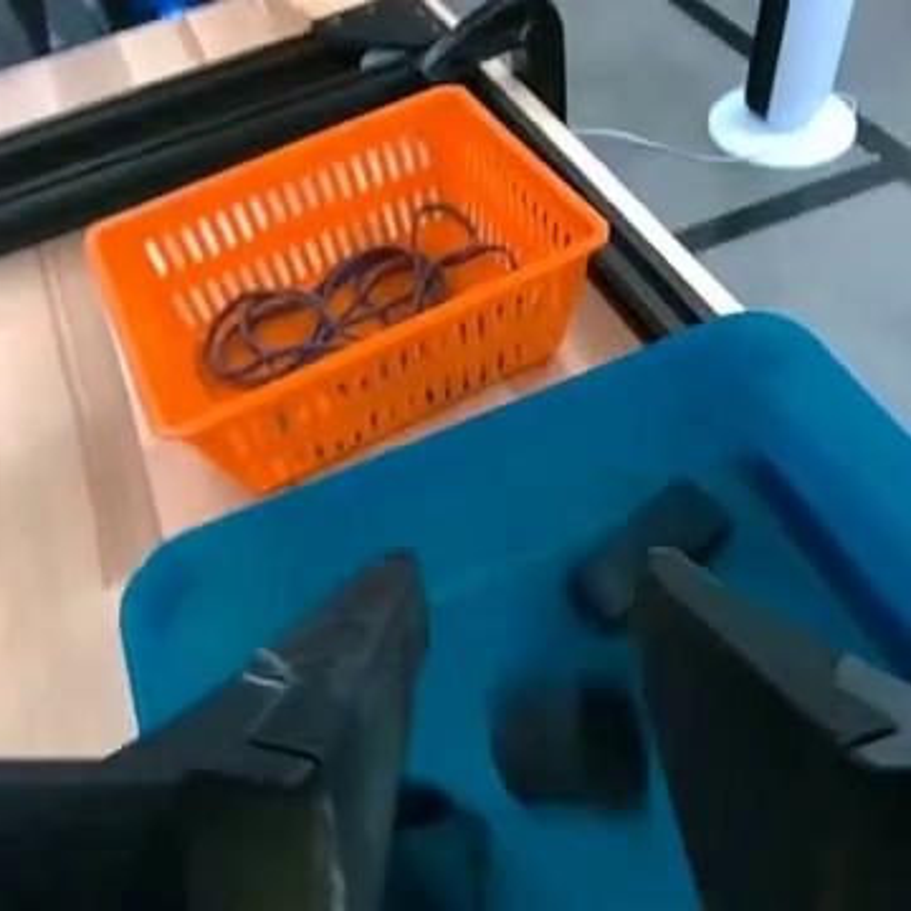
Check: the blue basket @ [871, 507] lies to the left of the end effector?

no

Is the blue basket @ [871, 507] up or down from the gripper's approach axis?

down

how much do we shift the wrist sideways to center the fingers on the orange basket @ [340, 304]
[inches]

2.3 inches left

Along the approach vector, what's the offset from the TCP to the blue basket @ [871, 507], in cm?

9.6 centimeters

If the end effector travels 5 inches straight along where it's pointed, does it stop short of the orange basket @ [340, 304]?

yes

